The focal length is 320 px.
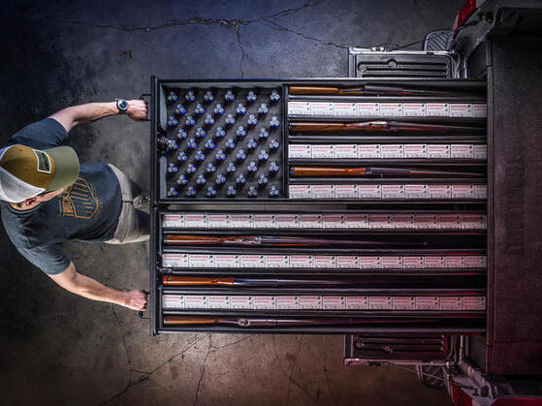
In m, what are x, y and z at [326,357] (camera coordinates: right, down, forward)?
(0.56, 1.56, 3.27)

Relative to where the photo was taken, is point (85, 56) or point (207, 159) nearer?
point (207, 159)

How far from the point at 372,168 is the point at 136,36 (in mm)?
2745

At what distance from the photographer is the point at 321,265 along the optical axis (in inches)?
91.1

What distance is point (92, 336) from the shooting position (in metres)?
3.33

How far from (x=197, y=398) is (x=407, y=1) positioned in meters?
4.55

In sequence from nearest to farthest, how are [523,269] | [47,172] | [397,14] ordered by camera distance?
1. [47,172]
2. [523,269]
3. [397,14]

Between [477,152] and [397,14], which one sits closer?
[477,152]

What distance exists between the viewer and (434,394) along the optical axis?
10.8 ft

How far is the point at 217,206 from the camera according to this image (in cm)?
242

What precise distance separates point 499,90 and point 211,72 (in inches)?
98.1

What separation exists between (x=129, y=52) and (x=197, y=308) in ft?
8.72

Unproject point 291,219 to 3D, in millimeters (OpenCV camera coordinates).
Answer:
(143, 117, 2283)

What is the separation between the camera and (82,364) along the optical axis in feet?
10.9

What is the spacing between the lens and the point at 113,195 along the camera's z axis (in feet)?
7.97

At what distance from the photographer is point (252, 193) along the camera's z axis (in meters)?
2.35

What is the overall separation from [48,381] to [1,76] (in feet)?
10.5

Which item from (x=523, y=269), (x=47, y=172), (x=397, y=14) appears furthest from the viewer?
(x=397, y=14)

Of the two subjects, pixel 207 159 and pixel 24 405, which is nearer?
pixel 207 159

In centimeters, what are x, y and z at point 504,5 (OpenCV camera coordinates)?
(142, -120, 198)

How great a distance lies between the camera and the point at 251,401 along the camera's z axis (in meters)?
3.27

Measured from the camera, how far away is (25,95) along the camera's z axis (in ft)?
11.0

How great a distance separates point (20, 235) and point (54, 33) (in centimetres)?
257
